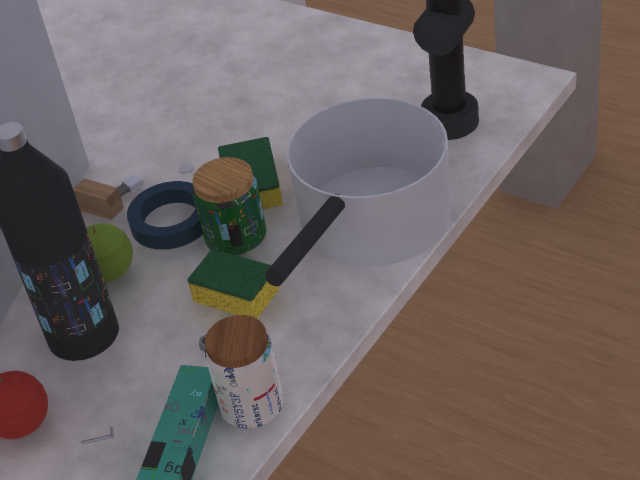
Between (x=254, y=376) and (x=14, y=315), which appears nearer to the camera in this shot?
(x=254, y=376)

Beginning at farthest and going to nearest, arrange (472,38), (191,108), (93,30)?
(472,38), (93,30), (191,108)

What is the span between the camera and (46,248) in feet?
4.32

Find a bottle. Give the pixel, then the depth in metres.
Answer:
(53,250), 1.321 metres

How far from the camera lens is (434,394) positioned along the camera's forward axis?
8.337 feet

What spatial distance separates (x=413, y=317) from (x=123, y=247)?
51.46 inches

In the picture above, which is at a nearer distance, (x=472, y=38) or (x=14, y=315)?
(x=14, y=315)

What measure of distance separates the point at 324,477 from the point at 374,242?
1065 mm

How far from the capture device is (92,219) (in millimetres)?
1629

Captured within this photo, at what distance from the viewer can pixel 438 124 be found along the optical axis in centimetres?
150.7

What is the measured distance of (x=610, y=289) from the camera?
8.868 feet

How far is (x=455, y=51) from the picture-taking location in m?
1.58

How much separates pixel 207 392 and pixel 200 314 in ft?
0.55

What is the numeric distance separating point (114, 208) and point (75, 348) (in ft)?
0.86

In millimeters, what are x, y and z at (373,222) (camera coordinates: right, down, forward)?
(64, -21, 1442)

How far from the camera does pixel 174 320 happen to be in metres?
1.47

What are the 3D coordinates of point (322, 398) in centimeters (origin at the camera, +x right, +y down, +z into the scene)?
(0.3, 17.9, 136.2)

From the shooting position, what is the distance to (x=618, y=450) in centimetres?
237.8
